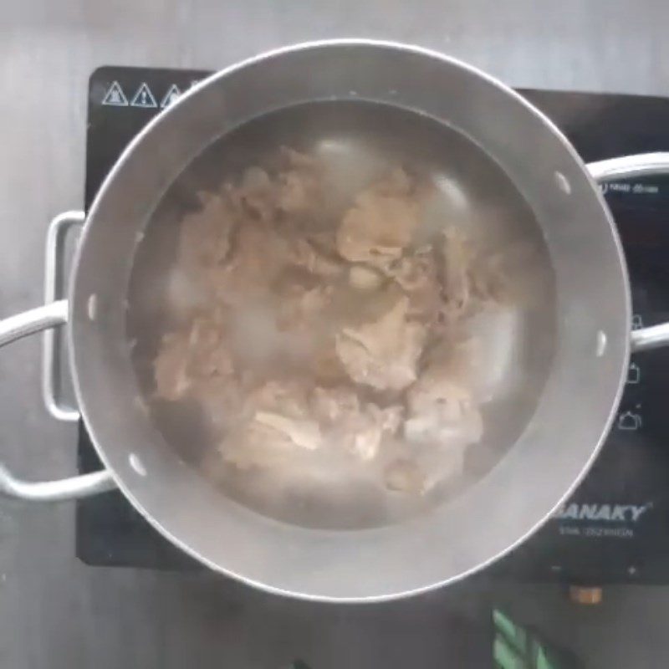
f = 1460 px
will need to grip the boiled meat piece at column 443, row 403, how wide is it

Something like 3.7 centimeters.

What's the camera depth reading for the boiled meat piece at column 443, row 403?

I'd estimate 75.6 centimeters.

